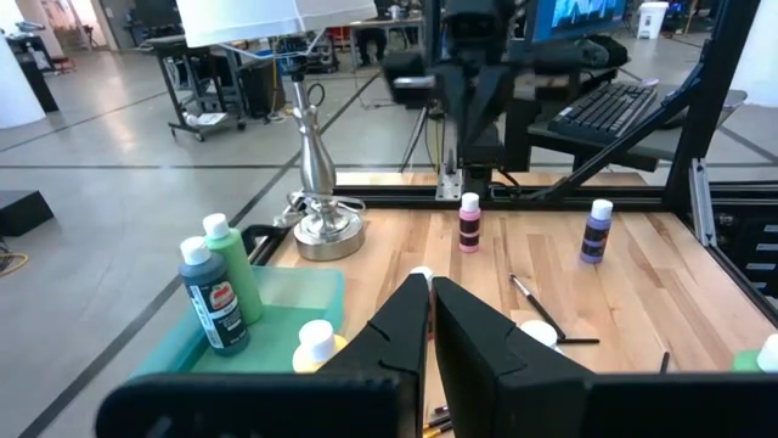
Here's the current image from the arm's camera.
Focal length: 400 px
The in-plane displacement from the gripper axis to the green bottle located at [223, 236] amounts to 7.4 inches left and 3.9 inches down.
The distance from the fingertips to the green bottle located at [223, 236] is 13.9 inches.
